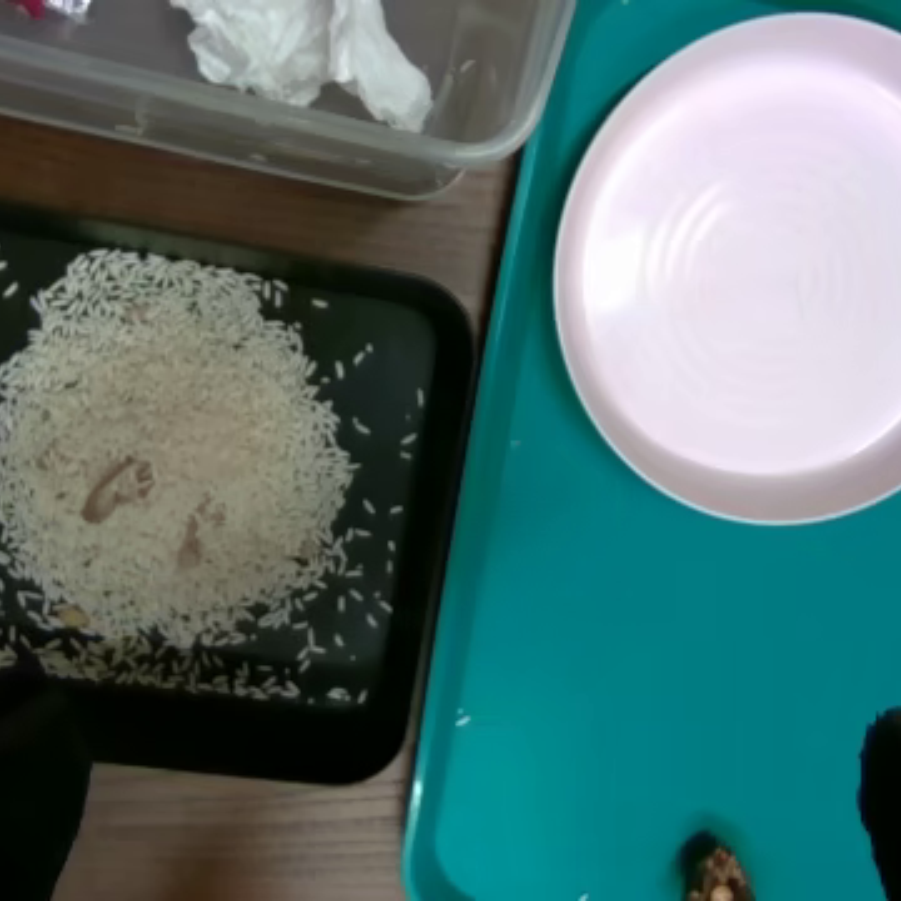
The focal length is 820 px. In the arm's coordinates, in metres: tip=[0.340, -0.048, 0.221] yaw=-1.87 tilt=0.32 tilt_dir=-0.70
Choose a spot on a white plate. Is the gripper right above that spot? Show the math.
White plate: at (794, 259)
Spot straight below the gripper: (400, 449)
Offset right in the image ≈ 0.154 m
Offset up in the image ≈ 0.075 m
Image right, in the arm's axes = (cos(yaw), sin(yaw)) = (cos(-1.87), sin(-1.87)) = (-0.295, -0.956)
Image up, in the arm's axes = (-sin(yaw), cos(yaw)) = (0.956, -0.295)
Move = offset right × image right + offset up × image up = 0.154 × (-0.295, -0.956) + 0.075 × (0.956, -0.295) = (0.026, -0.169) m
Goal = tip + move = (0.340, -0.048) + (0.026, -0.169) = (0.366, -0.217) m
Distance to move = √(0.026² + (-0.169)²) = 0.171 m
Lined up (within 0.02 m)? 0.171 ≥ 0.02, so no
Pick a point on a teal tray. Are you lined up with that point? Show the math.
Teal tray: at (679, 649)
Spot straight below the gripper: (400, 449)
Offset right in the image ≈ 0.118 m
Offset up in the image ≈ -0.087 m
Image right, in the arm's axes = (cos(yaw), sin(yaw)) = (cos(-1.87), sin(-1.87)) = (-0.295, -0.956)
Image up, in the arm's axes = (-sin(yaw), cos(yaw)) = (0.956, -0.295)
Move = offset right × image right + offset up × image up = 0.118 × (-0.295, -0.956) + (-0.087) × (0.956, -0.295) = (-0.118, -0.087) m
Goal = tip + move = (0.340, -0.048) + (-0.118, -0.087) = (0.222, -0.135) m
Distance to move = √((-0.118)² + (-0.087)²) = 0.147 m
Lined up (within 0.02 m)? 0.147 ≥ 0.02, so no
